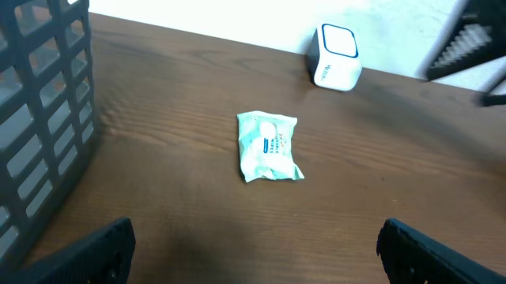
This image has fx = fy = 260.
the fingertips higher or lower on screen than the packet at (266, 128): Lower
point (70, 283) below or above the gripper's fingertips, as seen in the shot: Below
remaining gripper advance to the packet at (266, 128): 8.7 in
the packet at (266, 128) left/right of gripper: Right
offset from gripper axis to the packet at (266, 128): Right: 0.6 in / down: 2.1 in
